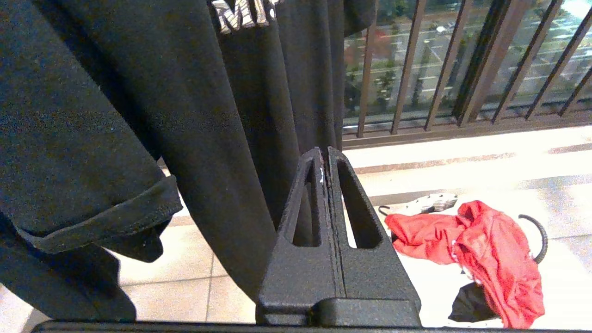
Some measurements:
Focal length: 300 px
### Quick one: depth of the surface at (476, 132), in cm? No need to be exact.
Its depth is about 114 centimeters.

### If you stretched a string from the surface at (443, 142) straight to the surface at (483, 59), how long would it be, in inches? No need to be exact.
Estimated: 13 inches.

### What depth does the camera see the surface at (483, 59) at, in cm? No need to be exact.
The surface at (483, 59) sits about 94 centimeters away.

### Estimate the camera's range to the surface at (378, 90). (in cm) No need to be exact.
Roughly 106 centimeters from the viewpoint.

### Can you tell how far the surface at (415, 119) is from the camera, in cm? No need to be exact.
Estimated at 117 centimeters.

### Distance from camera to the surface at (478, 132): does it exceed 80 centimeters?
Yes.

